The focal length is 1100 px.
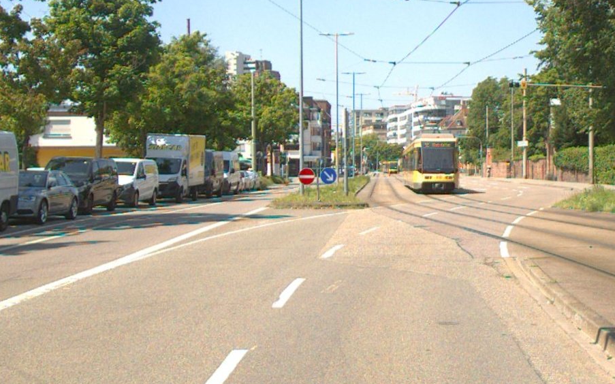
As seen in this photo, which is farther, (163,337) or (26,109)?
(26,109)

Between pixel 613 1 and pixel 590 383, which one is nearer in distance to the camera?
pixel 590 383

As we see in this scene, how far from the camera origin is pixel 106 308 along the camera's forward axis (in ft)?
39.7

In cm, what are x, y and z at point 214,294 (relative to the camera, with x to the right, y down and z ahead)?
(-109, 115, 1326)

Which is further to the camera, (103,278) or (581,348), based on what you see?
(103,278)

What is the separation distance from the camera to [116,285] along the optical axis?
14.4 m

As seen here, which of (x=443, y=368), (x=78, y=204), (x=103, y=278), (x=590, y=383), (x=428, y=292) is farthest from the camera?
(x=78, y=204)

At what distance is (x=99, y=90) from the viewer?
1910 inches

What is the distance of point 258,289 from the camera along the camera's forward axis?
1371 cm

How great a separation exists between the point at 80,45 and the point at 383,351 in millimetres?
34604

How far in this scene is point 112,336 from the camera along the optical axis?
1016cm

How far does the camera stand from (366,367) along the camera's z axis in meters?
8.28

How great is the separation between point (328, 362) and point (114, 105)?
4342 cm

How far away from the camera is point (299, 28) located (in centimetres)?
4312

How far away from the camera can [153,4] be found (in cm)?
5075

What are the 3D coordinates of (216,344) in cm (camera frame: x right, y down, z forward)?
(-77, 123, 952)

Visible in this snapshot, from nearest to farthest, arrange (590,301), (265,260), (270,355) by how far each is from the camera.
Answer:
1. (270,355)
2. (590,301)
3. (265,260)

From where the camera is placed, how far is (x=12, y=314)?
11.8 meters

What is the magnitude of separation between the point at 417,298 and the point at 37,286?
16.7 ft

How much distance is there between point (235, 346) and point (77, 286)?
546cm

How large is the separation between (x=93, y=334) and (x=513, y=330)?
379 cm

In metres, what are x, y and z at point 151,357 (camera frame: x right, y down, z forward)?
(-1.21, 1.23, 8.87)

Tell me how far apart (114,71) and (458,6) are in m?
23.4
